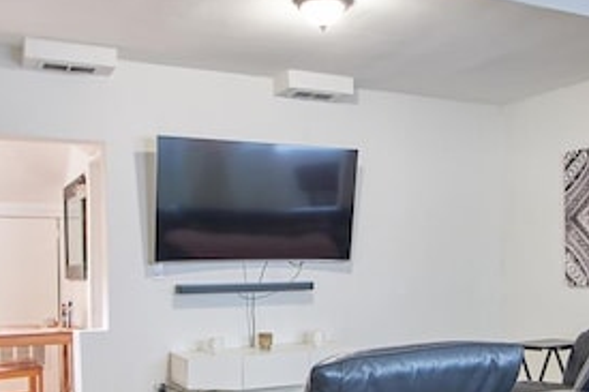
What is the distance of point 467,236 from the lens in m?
6.30

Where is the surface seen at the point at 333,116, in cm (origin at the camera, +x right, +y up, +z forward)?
(32, 60, 591)

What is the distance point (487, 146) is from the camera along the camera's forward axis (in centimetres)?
641

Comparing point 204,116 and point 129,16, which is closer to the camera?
point 129,16

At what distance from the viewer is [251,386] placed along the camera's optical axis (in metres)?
5.23

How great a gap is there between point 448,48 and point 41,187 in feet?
15.5

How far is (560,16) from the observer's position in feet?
13.2

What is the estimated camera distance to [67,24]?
4.52 meters

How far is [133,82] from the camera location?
210 inches

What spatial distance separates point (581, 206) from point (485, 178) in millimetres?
1067

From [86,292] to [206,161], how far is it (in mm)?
1886

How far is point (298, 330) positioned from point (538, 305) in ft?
6.45

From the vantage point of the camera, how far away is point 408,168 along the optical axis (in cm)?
616

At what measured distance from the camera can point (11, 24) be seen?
455 centimetres

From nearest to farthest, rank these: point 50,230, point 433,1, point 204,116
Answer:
point 433,1 → point 204,116 → point 50,230

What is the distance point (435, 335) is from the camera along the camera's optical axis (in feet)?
20.1

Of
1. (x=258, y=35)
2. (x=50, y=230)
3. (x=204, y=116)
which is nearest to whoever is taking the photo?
(x=258, y=35)

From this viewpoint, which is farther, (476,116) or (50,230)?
(50,230)

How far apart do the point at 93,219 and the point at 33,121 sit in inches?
44.2

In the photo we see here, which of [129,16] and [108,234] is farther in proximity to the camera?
[108,234]

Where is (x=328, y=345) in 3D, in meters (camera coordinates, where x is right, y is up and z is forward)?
(0.27, -1.15, 5.69)

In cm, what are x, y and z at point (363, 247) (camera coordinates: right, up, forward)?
(56, -42, 597)

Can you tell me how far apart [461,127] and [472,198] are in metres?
0.61
